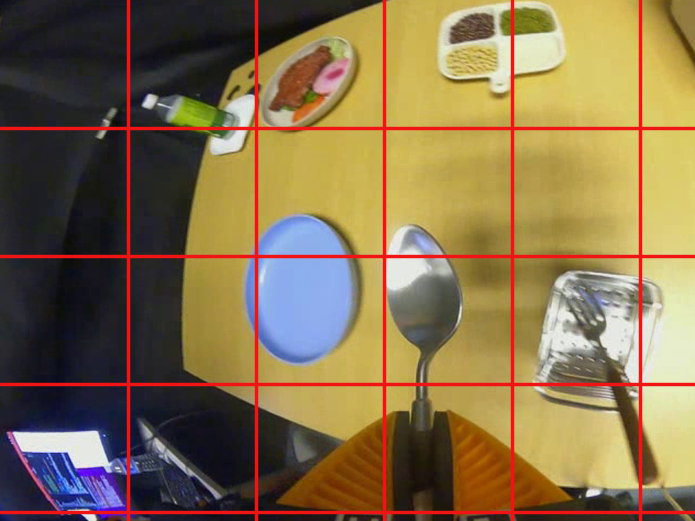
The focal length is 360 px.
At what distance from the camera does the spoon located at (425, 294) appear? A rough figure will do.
15 centimetres
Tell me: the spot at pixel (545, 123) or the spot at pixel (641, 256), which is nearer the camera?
the spot at pixel (641, 256)
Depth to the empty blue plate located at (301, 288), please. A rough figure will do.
48 centimetres
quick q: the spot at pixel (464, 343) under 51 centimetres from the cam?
yep
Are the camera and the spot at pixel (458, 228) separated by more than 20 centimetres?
yep
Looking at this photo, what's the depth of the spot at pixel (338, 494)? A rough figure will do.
8 centimetres
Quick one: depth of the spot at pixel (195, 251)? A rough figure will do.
72 centimetres
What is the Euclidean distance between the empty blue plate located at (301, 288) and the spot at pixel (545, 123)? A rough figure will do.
37 centimetres
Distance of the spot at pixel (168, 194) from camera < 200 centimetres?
yep
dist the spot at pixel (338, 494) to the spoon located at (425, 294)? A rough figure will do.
10 centimetres
